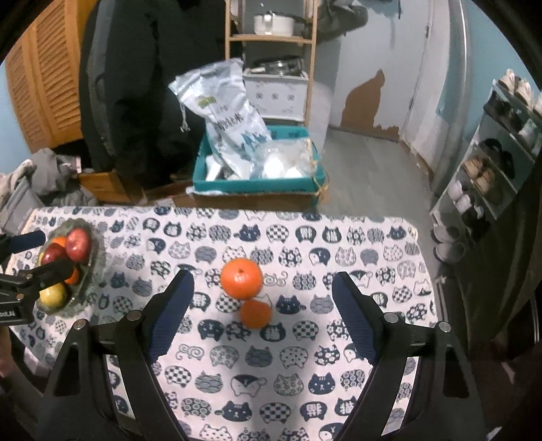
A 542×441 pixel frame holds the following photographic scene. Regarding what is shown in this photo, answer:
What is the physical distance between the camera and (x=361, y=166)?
1.19 meters

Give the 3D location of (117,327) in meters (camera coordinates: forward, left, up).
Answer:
(0.061, 0.058, -0.044)

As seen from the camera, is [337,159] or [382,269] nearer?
[382,269]

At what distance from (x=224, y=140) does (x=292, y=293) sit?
1.408ft

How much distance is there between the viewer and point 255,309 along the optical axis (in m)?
0.28

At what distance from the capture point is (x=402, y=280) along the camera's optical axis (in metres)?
0.31

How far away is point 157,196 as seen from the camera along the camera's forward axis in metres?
0.81

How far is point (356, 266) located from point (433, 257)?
791mm

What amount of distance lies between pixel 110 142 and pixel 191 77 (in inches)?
13.83

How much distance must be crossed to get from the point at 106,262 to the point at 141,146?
39.4 centimetres

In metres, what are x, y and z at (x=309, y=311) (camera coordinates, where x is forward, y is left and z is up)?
(0.308, -0.077, -0.147)

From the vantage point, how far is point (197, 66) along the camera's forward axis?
476 mm

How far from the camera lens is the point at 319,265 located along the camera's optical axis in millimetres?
356

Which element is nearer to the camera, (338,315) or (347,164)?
(338,315)

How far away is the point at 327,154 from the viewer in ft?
4.13

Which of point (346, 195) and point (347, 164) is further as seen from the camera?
point (347, 164)

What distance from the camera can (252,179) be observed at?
1.676 feet

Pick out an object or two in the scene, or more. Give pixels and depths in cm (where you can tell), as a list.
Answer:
- shoe rack (501, 163)
- teal box (257, 183): 51.8 cm
- small orange (256, 314): 27.2 cm
- cat-print cloth (305, 356): 25.8 cm
- wooden shelf (271, 37)
